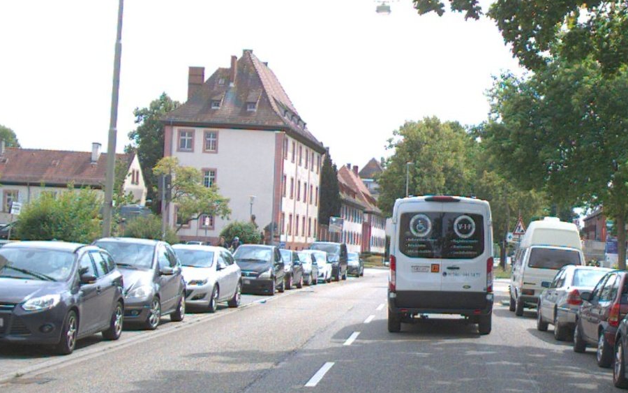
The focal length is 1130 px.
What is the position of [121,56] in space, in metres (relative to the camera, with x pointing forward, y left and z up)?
(38.24, 6.25, 4.35)

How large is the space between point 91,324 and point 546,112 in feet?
93.1

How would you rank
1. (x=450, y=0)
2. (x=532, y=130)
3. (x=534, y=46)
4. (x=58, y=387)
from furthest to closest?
(x=532, y=130), (x=534, y=46), (x=450, y=0), (x=58, y=387)

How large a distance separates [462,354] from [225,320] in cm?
839

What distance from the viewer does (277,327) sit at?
22.8 meters

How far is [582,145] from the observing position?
41.1 metres

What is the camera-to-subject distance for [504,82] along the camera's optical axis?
4232 cm

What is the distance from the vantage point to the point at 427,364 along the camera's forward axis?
15.5 metres

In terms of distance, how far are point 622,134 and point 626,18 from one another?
72.8 ft

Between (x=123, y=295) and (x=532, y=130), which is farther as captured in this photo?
(x=532, y=130)

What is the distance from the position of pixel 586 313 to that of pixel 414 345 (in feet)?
9.54

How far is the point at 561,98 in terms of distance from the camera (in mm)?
43340

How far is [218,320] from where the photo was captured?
2474 centimetres

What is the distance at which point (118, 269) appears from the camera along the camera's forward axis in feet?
63.5

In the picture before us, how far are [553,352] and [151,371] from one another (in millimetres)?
6829

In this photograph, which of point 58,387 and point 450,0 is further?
point 450,0

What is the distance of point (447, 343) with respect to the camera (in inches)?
751

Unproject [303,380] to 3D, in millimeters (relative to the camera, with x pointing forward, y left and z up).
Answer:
(13415, 121, -2081)

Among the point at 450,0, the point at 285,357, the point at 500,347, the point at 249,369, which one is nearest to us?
the point at 249,369

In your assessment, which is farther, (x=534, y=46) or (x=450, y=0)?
(x=534, y=46)

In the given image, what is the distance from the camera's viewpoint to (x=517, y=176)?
140ft

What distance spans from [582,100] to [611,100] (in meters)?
1.13

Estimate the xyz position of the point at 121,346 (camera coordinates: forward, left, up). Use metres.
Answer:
(18.19, 3.00, -2.26)
